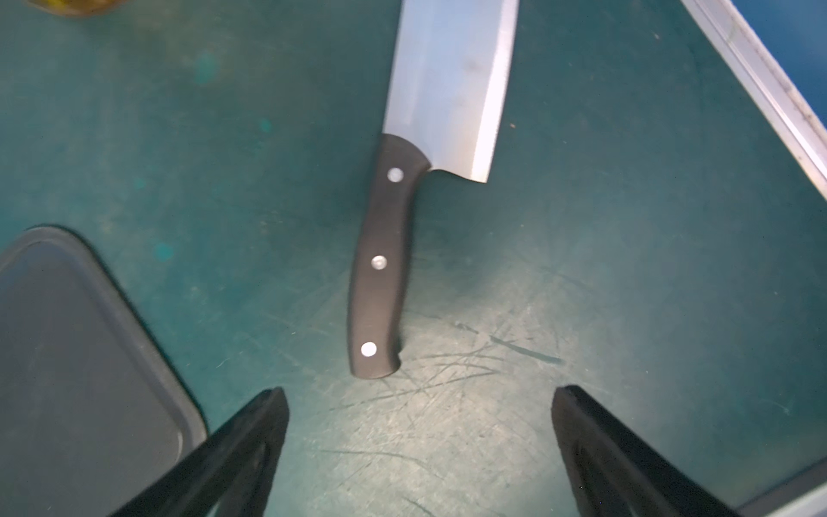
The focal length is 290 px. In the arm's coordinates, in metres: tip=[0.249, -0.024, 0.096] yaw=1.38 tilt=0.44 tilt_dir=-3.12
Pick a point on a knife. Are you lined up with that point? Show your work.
Knife: at (455, 36)
Where the gripper would land: (434, 335)
Offset right in the picture ≈ 0.011 m
Offset up in the picture ≈ 0.167 m
Picture right, in the arm's axes = (cos(yaw), sin(yaw)) = (cos(1.38), sin(1.38)) = (0.190, 0.982)
Picture up, in the arm's axes = (-sin(yaw), cos(yaw)) = (-0.982, 0.190)
Move = offset right × picture right + offset up × picture up = 0.011 × (0.190, 0.982) + 0.167 × (-0.982, 0.190) = (-0.162, 0.043) m
Target = tip + move = (0.249, -0.024) + (-0.162, 0.043) = (0.087, 0.019) m
Distance to move = √((-0.162)² + 0.043²) = 0.168 m
Lined up (within 0.02 m)? 0.168 ≥ 0.02, so no
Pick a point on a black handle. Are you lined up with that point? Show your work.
Black handle: at (383, 246)
Where the gripper would land: (434, 335)
Offset right in the picture ≈ -0.030 m
Offset up in the picture ≈ 0.052 m
Picture right, in the arm's axes = (cos(yaw), sin(yaw)) = (cos(1.38), sin(1.38)) = (0.190, 0.982)
Picture up, in the arm's axes = (-sin(yaw), cos(yaw)) = (-0.982, 0.190)
Move = offset right × picture right + offset up × picture up = -0.030 × (0.190, 0.982) + 0.052 × (-0.982, 0.190) = (-0.057, -0.020) m
Target = tip + move = (0.249, -0.024) + (-0.057, -0.020) = (0.192, -0.044) m
Distance to move = √((-0.057)² + (-0.020)²) = 0.060 m
Lined up (within 0.02 m)? 0.060 ≥ 0.02, so no
